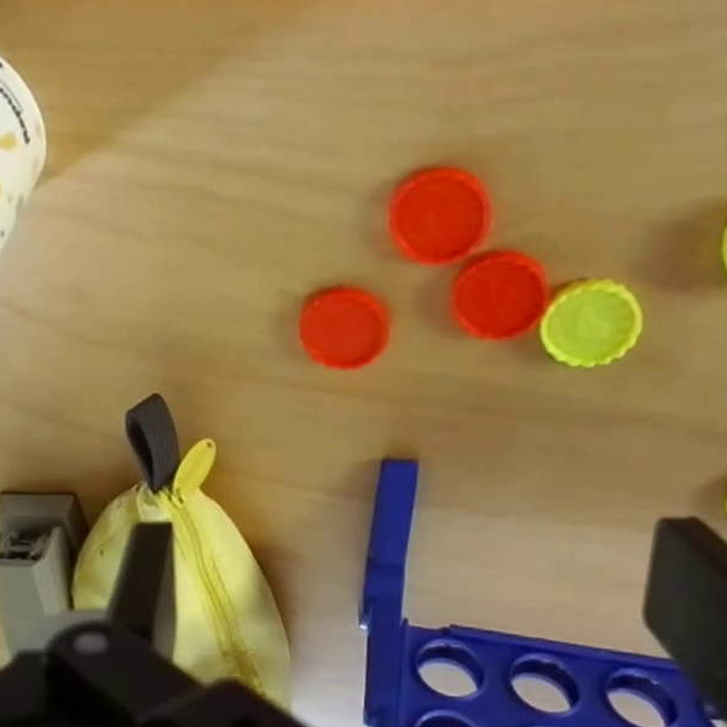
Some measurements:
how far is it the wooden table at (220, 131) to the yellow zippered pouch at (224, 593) around 19.3 centimetres
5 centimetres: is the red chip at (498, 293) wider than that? no
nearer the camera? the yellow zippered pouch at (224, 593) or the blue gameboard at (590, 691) the blue gameboard
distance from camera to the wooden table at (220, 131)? around 28.3 centimetres
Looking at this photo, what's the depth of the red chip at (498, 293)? around 29.8 centimetres
